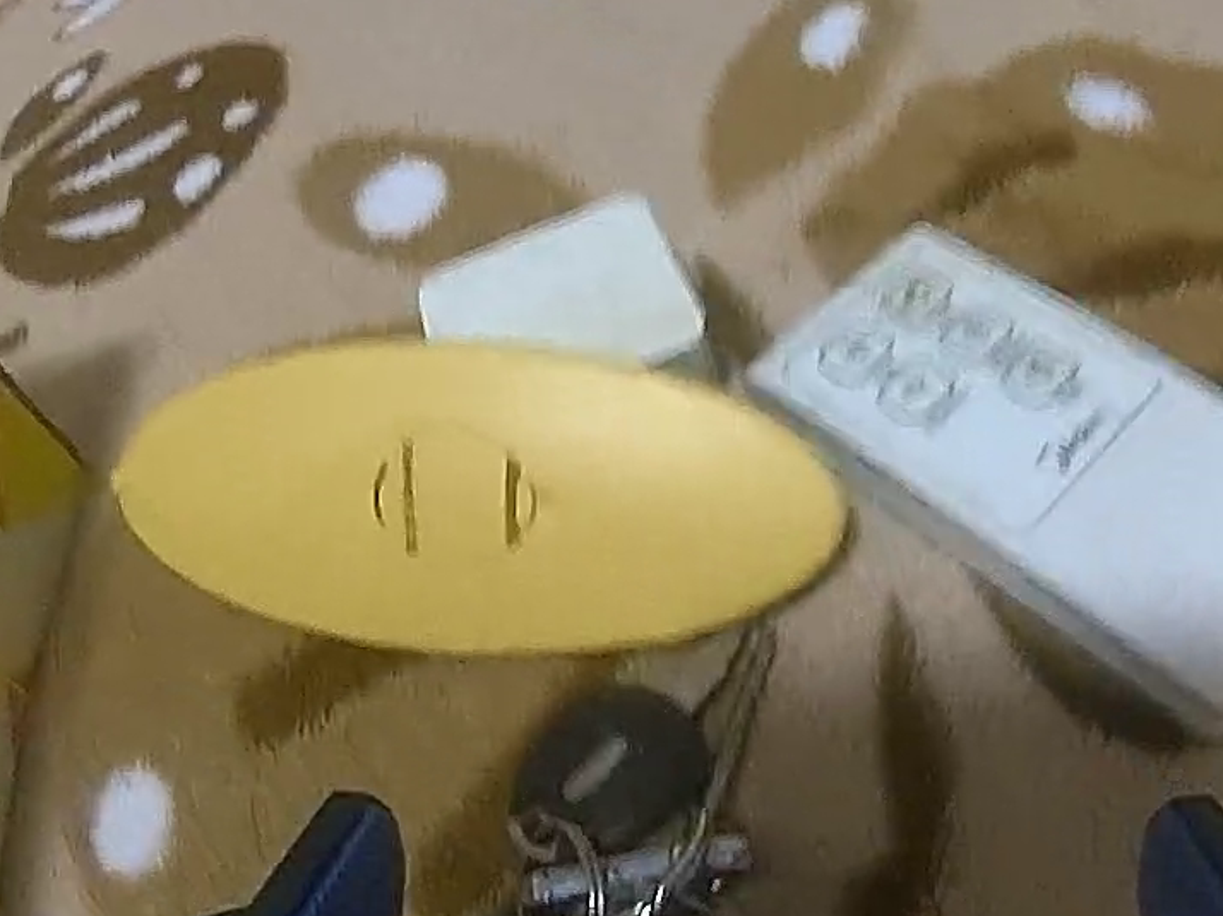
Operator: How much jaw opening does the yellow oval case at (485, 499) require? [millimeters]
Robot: 55 mm or so.
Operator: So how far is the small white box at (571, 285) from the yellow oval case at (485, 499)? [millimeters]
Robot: Approximately 48 mm.
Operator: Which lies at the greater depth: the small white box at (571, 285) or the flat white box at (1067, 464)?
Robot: The small white box is farther.
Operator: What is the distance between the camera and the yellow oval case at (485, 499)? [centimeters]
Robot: 18 cm.
